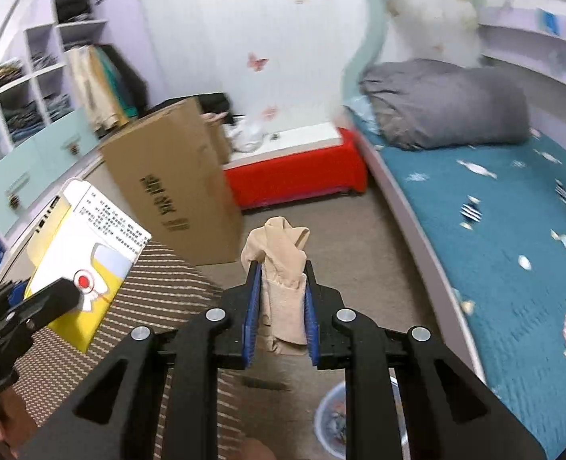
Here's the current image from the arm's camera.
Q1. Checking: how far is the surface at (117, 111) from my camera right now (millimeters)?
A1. The camera is 957 millimeters from the surface at (117, 111).

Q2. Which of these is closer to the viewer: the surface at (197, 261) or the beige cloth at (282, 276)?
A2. That would be the beige cloth at (282, 276).

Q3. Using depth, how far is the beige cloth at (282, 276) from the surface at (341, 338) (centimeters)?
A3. The distance is about 3.5 centimeters.

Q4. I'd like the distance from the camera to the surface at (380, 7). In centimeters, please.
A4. Estimated at 91.7 centimeters.

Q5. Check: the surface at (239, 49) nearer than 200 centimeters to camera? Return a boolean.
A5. True

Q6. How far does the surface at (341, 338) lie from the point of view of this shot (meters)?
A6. Its depth is about 0.073 meters.

